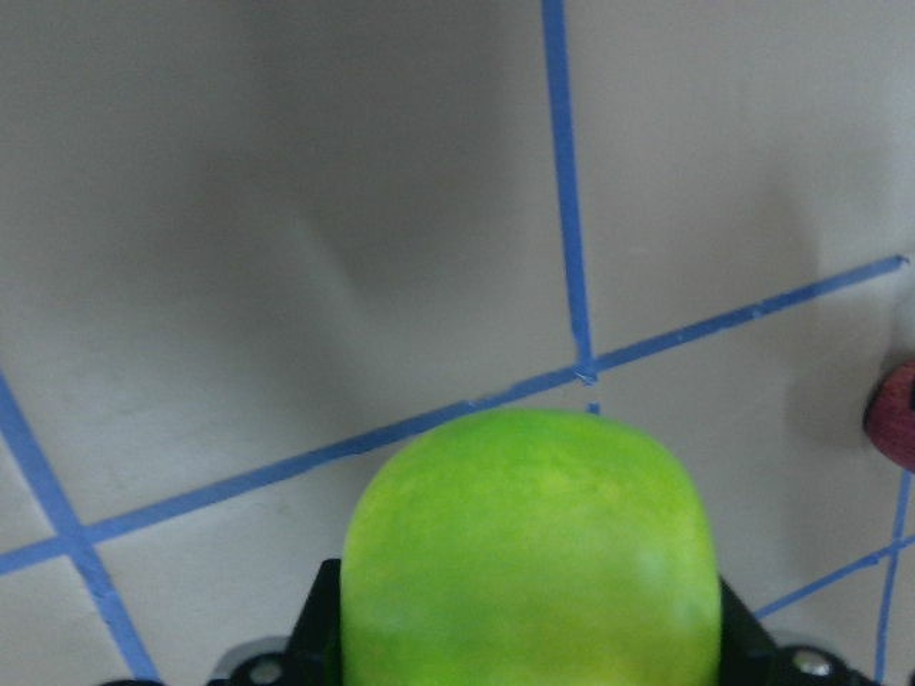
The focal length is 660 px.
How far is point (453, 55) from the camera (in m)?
0.26
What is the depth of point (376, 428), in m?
0.30
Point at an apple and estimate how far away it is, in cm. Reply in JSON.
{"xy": [529, 546], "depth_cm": 14.0}
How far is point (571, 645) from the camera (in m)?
0.13
